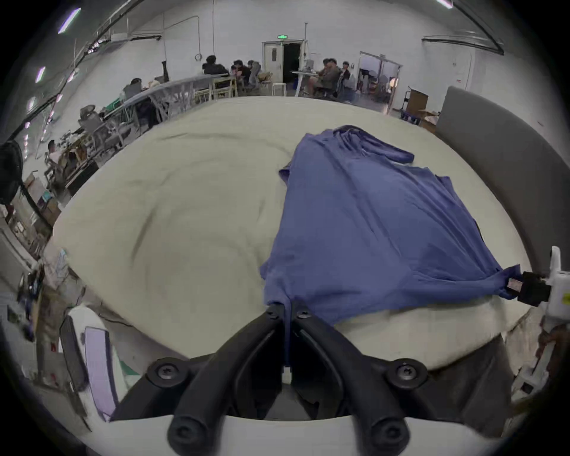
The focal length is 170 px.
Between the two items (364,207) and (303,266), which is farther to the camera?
(364,207)

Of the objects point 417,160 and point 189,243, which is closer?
point 189,243

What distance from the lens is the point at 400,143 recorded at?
520 millimetres

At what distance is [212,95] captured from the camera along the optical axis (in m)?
2.95

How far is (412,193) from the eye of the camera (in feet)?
0.91

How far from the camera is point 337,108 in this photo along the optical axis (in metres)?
0.83

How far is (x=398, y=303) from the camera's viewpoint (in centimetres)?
16.1

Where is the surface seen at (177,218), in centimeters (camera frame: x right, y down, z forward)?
(-17.4, -1.6, 23.8)

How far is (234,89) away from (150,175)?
13.526 ft

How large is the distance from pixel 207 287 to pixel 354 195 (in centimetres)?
25.4

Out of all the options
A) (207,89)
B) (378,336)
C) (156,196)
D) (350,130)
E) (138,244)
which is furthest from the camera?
(207,89)

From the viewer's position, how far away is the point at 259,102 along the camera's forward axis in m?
0.85

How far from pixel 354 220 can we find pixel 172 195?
1.053ft

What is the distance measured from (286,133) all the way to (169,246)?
1.427 ft

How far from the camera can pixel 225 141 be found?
0.42m

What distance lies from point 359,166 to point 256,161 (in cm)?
22.1

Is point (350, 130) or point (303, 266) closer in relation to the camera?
point (303, 266)

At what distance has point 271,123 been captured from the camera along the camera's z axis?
1.709 ft

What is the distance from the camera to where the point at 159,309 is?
5.92 inches

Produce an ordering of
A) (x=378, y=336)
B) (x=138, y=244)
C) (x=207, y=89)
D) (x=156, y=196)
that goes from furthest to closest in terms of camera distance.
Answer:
(x=207, y=89), (x=156, y=196), (x=138, y=244), (x=378, y=336)

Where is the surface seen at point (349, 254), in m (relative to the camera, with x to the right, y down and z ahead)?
(0.075, 0.030, 0.189)

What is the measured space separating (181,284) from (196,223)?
0.312 feet

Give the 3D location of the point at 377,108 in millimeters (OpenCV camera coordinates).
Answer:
(3120, -4064, 4219)
